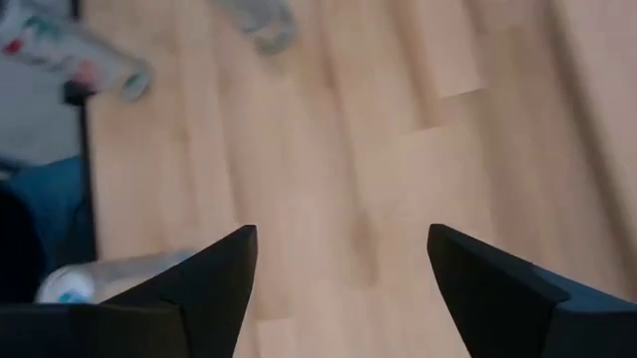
Query: Say whether point x=369, y=154 is located less than 0.17 m from the camera that shot this. Yes or no?
Result: no
Query: I want the one farther from the camera, point x=317, y=84 or point x=101, y=281.
Result: point x=317, y=84
Query: Is point x=308, y=97 in front of point x=459, y=157, as seen from the camera? Yes or no?
Result: no
Query: What's the distance between point x=317, y=84 and point x=459, y=157, in m? Roughly is fine. Digits only.
Result: 0.16
Query: camera to point x=371, y=65 distance pls
(Unit: m) Roughly is fine. Digits only.
Result: 0.33
